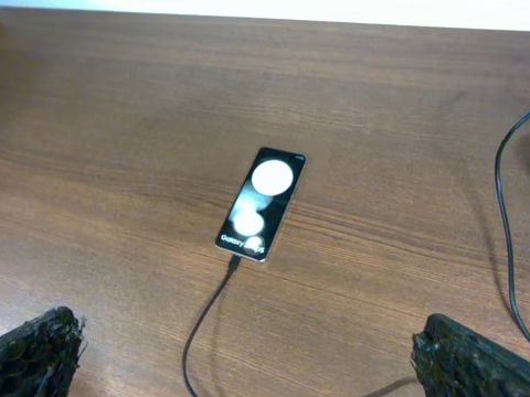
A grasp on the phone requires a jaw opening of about 69 mm.
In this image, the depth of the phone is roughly 459 mm.
